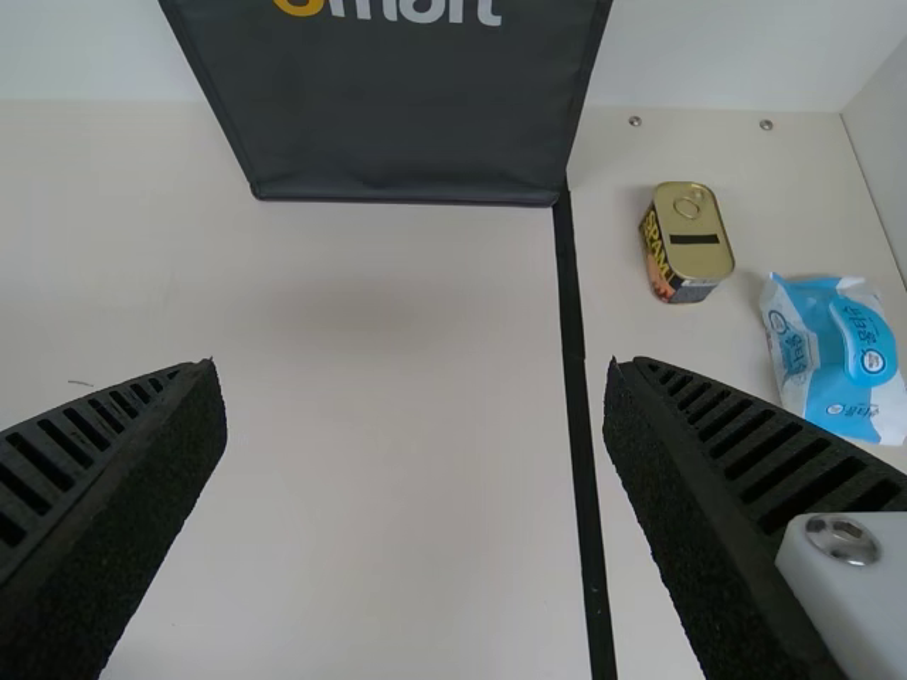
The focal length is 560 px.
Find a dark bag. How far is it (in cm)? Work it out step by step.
Position in the image: (345, 99)
Edge pixels: (210, 102), (581, 102)
Size in pixels = 581 - 210 = 371 px
Actual size: about 29.5 cm
Distance = focal length * actual size / size in pixels = 560 * 29.5 / 371 = 44.5 cm
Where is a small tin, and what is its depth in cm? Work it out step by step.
Position in the image: (685, 237)
Edge pixels: (675, 181), (697, 301)
Size in pixels = sqrt((697 - 675)^2 + (301 - 181)^2) = 122 px
Actual size: about 11.0 cm
Distance = focal length * actual size / size in pixels = 560 * 11.0 / 122 = 50.5 cm
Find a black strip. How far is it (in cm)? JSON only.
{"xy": [569, 276], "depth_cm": 50.8}
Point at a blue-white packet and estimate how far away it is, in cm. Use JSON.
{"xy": [832, 347], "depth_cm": 41.5}
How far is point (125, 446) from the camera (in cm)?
8.3
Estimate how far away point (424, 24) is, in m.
0.379
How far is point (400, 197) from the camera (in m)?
0.535
